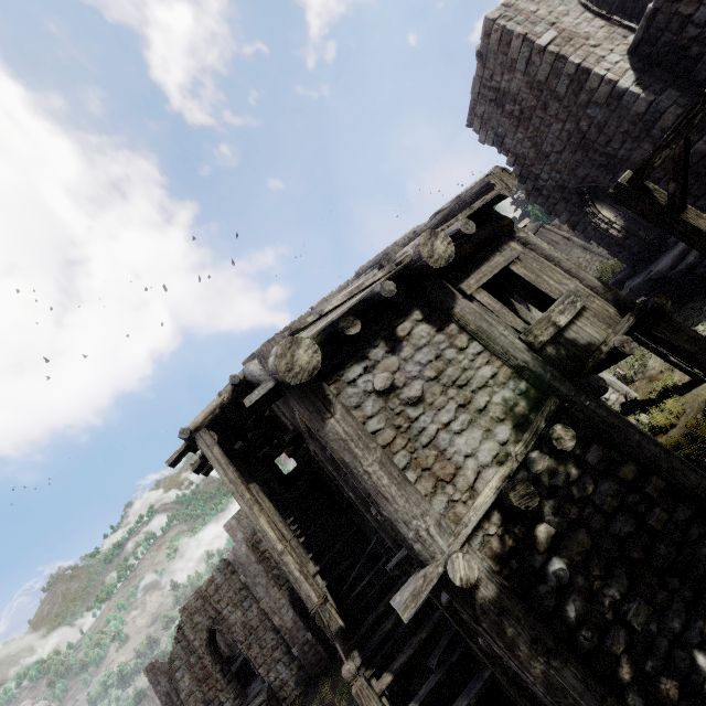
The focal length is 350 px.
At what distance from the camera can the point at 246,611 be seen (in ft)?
62.2

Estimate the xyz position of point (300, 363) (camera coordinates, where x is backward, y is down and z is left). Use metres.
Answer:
(-4.13, 0.12, 0.61)

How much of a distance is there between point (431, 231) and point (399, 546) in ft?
16.7

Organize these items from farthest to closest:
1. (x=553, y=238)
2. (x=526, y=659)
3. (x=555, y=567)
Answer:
(x=553, y=238), (x=555, y=567), (x=526, y=659)

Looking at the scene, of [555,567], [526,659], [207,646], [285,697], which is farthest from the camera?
[207,646]

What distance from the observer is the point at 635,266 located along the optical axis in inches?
586

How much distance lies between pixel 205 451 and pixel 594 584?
333 inches

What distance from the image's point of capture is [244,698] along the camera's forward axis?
18.6 meters

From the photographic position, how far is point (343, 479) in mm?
6453

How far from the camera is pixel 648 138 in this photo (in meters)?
11.1

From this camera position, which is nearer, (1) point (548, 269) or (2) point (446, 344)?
(2) point (446, 344)

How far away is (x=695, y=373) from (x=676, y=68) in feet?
30.3

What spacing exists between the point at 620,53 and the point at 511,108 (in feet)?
11.8

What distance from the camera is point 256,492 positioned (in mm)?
10883

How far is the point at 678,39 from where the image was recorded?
9836mm

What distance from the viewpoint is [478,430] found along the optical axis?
4.53 metres

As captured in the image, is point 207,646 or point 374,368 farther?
point 207,646

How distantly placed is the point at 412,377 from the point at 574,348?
8.39ft

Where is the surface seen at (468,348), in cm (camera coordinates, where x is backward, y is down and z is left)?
(-512, -7, -167)

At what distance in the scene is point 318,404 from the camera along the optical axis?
4520 millimetres

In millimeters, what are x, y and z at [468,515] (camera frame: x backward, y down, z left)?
(-3947, 1819, -1289)

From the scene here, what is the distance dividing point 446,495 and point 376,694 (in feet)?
15.9

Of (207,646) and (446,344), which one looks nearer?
(446,344)
